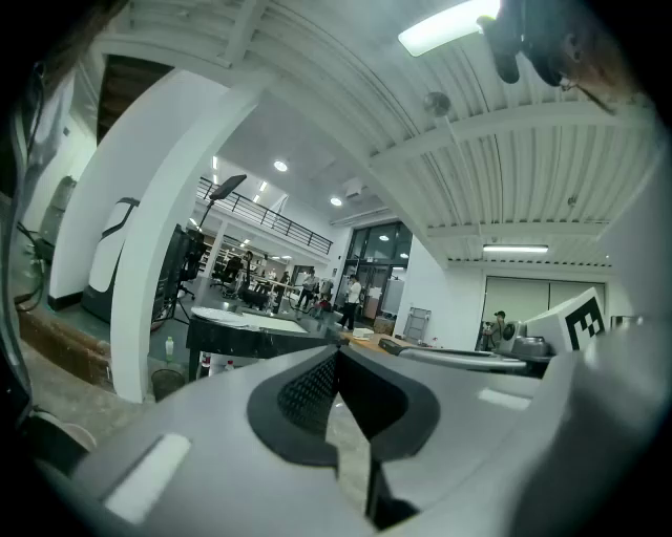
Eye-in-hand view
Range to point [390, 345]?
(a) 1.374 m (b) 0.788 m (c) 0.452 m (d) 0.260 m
(a)
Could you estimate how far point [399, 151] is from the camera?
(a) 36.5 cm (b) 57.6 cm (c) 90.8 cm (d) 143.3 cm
(d)
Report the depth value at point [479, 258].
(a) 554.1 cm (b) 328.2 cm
(b)
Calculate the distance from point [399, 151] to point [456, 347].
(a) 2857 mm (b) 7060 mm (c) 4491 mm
(c)
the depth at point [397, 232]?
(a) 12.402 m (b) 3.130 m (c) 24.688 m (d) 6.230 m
(d)
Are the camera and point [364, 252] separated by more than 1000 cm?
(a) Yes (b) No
(b)
